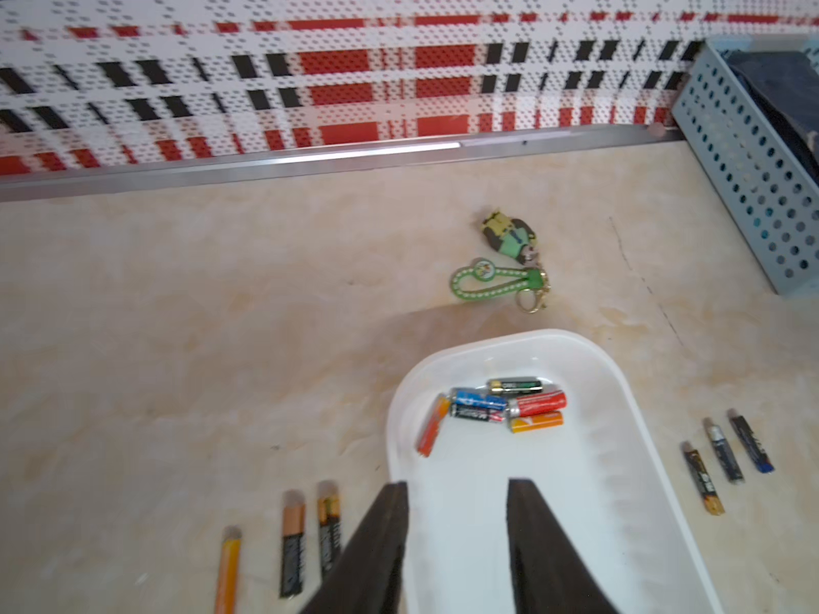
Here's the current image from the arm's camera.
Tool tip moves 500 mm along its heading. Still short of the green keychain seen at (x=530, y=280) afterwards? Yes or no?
No

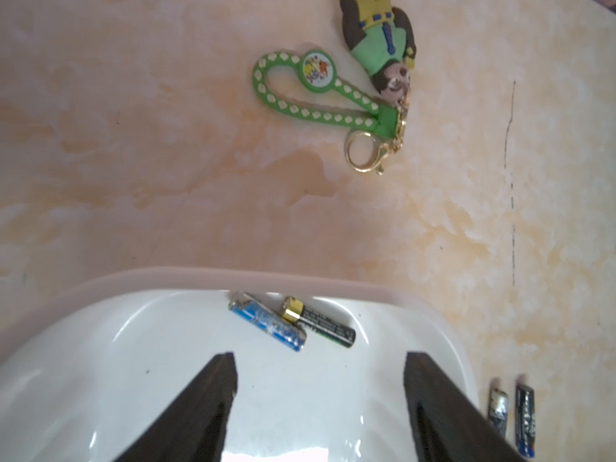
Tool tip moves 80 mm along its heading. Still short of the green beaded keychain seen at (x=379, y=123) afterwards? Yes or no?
Yes

